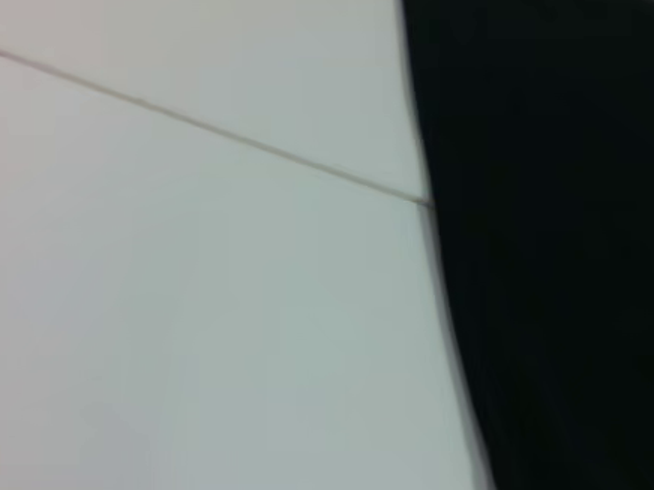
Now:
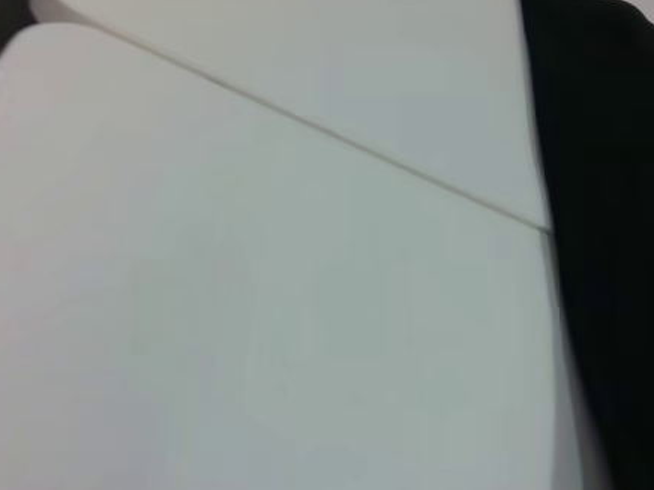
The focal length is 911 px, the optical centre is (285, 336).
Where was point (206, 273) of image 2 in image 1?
out of view
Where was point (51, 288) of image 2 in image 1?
out of view
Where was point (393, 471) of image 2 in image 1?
out of view
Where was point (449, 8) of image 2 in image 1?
out of view
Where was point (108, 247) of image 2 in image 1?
out of view
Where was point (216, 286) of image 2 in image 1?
out of view
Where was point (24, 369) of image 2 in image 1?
out of view
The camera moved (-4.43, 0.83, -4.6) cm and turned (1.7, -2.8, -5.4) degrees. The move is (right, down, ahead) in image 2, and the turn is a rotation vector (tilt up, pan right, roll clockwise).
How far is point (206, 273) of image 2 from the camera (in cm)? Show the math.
Same point in image 1: out of view, so can't triangulate
Estimated depth ≈ 30.2 cm
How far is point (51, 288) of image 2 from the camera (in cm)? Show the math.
Same point in image 1: out of view, so can't triangulate
Estimated depth ≈ 27.3 cm
